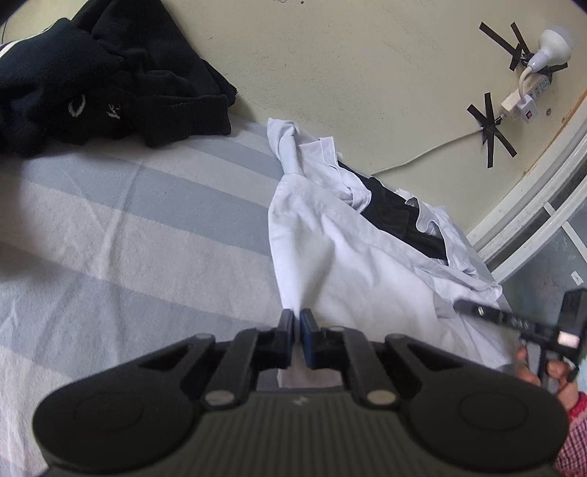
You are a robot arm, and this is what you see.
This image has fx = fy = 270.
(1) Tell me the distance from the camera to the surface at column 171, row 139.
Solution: 0.248 m
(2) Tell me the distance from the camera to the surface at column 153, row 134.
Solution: 0.224 m
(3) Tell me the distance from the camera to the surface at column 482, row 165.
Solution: 0.519 m
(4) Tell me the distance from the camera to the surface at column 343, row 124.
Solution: 0.440 m
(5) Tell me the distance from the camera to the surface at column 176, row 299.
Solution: 0.155 m
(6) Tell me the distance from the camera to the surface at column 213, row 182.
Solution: 0.242 m
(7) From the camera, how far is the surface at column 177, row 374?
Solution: 0.066 m
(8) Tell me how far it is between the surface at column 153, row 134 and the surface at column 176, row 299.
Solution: 0.173 m
